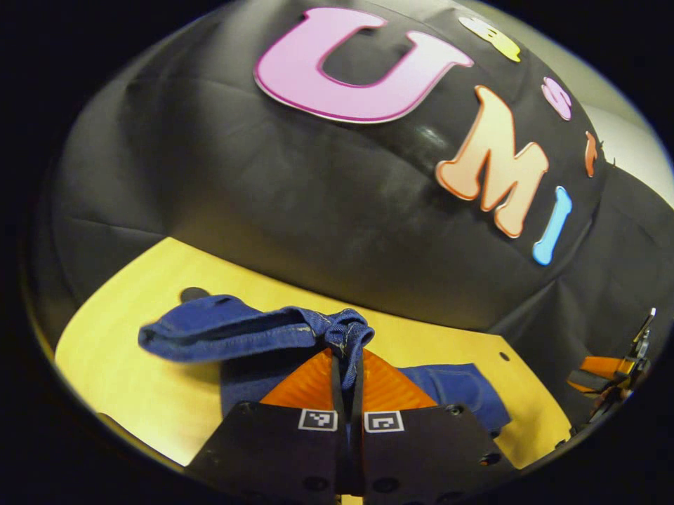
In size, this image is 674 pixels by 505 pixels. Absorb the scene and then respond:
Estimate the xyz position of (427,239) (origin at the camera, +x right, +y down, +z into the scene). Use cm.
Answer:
(17.3, -2.9, 40.8)

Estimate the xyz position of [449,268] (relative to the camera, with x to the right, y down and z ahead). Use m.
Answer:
(0.249, 0.041, 0.453)

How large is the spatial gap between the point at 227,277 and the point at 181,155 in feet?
0.874

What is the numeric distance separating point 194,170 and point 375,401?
1.363 ft

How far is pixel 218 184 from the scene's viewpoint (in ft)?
1.061

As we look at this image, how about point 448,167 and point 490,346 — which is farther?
point 490,346

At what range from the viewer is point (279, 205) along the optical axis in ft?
1.168

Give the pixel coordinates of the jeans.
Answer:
(458, 392)

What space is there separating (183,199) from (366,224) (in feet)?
1.110

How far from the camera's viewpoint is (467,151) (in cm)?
31.6

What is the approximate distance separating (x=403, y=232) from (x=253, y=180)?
0.281 m

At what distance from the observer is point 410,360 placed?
1.224 feet

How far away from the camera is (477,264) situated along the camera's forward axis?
0.455 meters

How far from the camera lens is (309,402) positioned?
0.073m

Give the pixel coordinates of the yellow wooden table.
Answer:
(135, 392)

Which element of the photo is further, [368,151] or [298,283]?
[298,283]

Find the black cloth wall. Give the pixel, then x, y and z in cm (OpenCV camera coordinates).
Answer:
[326,196], at (-1.8, -10.3, 35.4)

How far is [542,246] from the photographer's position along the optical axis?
456 mm

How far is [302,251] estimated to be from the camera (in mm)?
405
